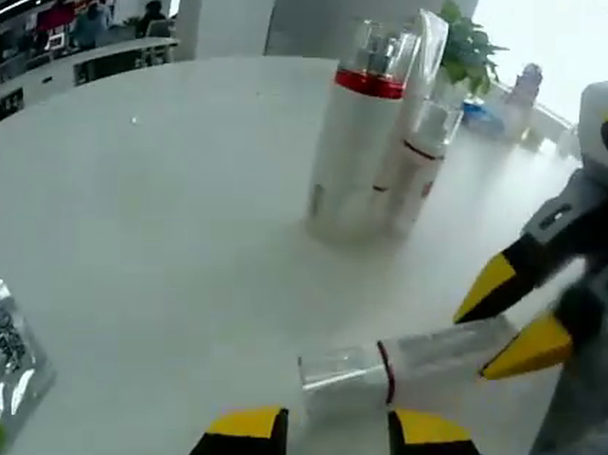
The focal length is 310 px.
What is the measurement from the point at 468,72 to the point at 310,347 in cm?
97.2

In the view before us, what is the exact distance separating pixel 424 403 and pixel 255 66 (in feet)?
3.074

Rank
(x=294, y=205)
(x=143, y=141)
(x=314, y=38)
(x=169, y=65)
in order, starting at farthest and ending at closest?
(x=314, y=38), (x=169, y=65), (x=143, y=141), (x=294, y=205)

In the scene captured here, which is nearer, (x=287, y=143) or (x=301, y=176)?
(x=301, y=176)

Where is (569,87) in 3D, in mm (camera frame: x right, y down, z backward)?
(1701, -1052, -1296)

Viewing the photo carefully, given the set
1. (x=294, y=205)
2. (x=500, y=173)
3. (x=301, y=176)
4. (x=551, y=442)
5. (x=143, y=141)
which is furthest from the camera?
(x=500, y=173)

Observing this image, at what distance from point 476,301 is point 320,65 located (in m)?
1.070

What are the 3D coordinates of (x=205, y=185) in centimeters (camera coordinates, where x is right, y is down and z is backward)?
(-9.6, -4.3, -28.6)

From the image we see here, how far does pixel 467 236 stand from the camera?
0.918ft

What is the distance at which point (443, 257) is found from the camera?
9.80 inches

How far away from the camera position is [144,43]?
1900 mm

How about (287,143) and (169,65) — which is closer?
(287,143)

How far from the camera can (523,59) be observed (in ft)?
4.875

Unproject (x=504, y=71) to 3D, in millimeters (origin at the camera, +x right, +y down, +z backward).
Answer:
(1367, -1196, -1629)

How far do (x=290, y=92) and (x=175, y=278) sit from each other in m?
0.522

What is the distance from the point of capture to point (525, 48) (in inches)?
56.79

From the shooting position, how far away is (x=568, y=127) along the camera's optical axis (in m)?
1.374

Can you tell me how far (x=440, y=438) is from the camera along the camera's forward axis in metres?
0.068

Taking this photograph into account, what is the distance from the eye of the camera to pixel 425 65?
7.16 inches

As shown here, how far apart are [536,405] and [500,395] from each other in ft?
0.116

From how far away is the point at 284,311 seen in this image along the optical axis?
184 millimetres

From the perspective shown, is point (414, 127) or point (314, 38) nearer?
point (414, 127)

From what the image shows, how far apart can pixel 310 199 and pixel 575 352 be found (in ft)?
0.665
